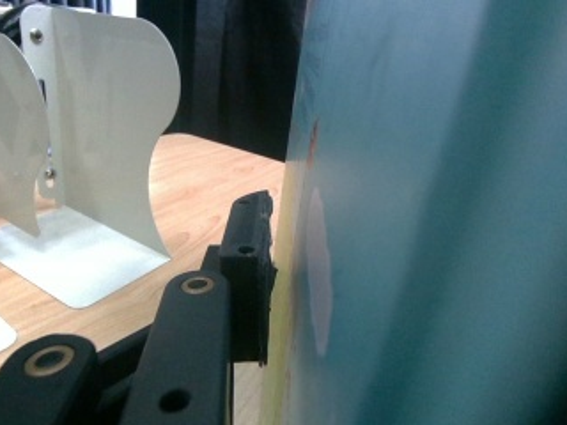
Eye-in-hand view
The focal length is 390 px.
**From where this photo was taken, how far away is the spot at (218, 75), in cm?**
154.2

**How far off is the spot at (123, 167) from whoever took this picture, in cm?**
30.3

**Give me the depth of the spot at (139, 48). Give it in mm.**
261

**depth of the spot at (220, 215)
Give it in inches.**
15.5

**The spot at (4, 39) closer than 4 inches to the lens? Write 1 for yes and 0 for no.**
0

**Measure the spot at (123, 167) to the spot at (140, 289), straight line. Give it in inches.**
4.0

